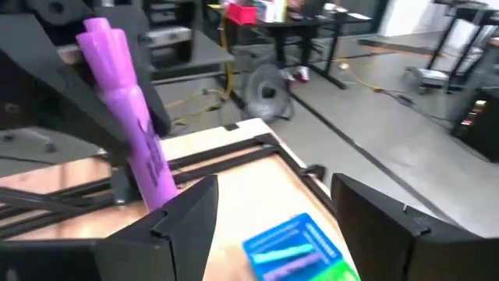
Q: How far are the gripper fingertips from the light blue marker at column 281, row 255? [inches] Tell me briefly.
A: Around 16.8 inches, I'd say.
